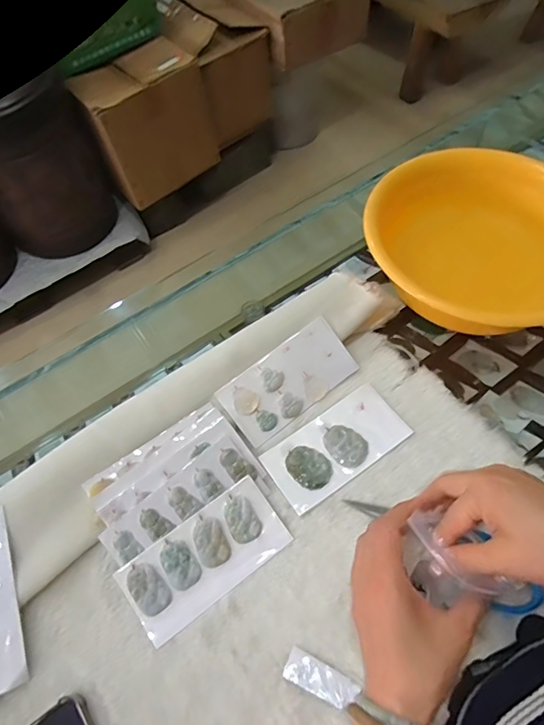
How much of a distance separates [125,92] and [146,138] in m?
0.148

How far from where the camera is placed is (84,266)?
1768 mm

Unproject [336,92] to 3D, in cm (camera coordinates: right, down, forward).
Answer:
(31.0, -129.2, 222.5)

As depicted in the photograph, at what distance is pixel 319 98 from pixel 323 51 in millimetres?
291

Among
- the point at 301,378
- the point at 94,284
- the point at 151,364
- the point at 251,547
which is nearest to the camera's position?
the point at 251,547

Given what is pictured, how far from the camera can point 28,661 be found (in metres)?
0.414

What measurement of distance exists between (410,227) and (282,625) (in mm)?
456

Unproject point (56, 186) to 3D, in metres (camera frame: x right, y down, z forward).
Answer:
(-0.722, -0.591, 1.558)

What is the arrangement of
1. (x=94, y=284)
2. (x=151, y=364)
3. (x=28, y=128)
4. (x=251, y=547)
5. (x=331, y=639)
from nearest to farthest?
(x=331, y=639)
(x=251, y=547)
(x=151, y=364)
(x=28, y=128)
(x=94, y=284)

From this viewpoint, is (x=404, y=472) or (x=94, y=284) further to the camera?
(x=94, y=284)

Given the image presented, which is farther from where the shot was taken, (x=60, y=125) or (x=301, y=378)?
(x=60, y=125)

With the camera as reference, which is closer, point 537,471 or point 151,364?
point 537,471

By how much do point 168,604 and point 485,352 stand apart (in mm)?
524

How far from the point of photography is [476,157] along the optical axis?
1.991ft

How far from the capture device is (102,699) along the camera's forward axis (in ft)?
1.305

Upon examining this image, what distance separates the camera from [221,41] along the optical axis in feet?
5.144

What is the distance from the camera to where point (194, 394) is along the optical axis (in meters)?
0.523

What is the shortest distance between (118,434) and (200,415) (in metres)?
0.090

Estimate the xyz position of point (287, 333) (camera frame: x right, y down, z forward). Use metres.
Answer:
(0.019, -0.035, 0.558)

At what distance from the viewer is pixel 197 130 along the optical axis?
1.647 m

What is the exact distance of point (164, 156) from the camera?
1.647 metres

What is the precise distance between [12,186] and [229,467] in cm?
143.5

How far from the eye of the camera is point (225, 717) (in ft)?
1.275
